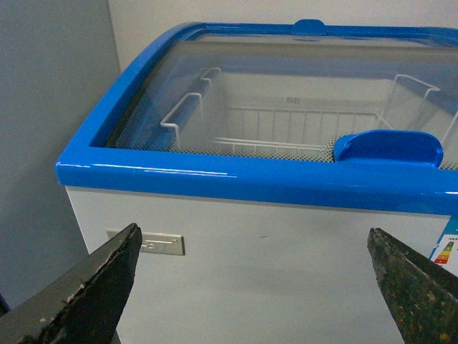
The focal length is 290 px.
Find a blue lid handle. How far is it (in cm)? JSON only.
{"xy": [386, 147], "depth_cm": 22.5}
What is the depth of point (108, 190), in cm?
23.9
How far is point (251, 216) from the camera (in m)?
0.235
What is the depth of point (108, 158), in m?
0.232
